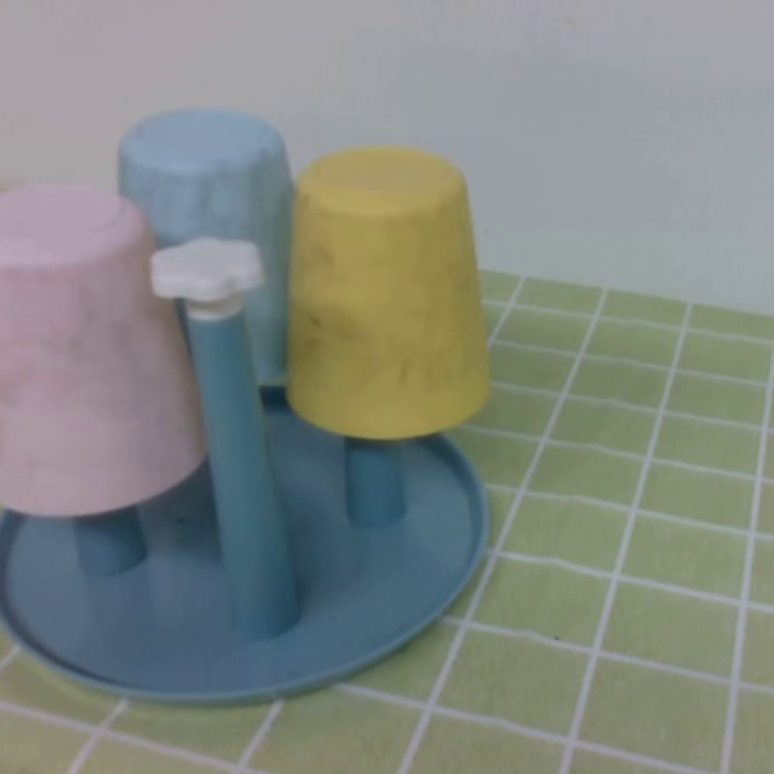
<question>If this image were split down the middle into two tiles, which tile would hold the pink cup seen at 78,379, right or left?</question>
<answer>left</answer>
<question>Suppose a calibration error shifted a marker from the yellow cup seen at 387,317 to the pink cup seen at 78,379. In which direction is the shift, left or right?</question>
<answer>left</answer>
